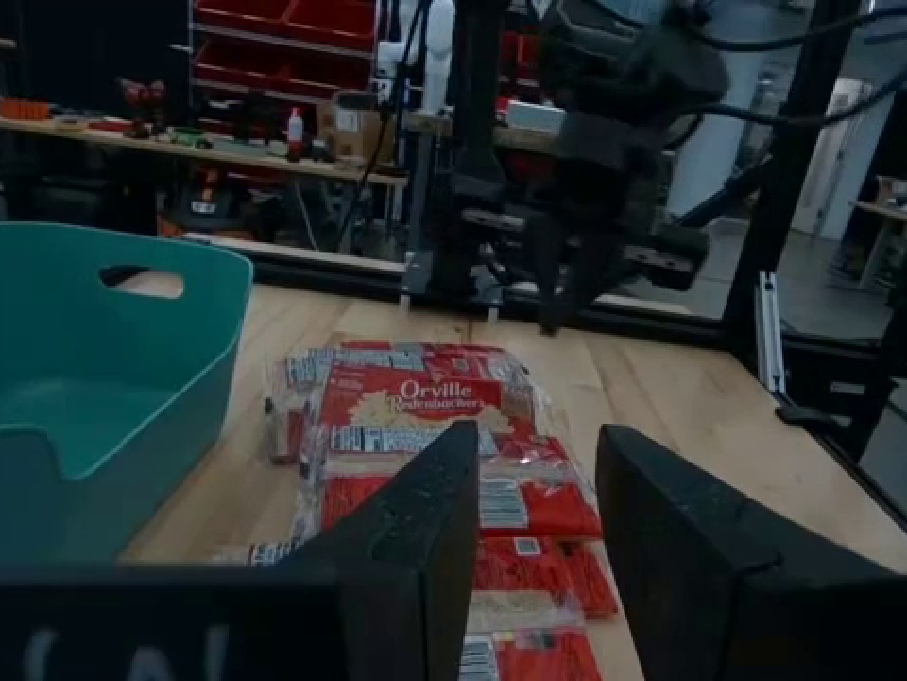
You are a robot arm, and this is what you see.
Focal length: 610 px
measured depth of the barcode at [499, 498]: 37 centimeters
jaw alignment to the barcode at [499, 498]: left by 1 centimeter and down by 15 centimeters
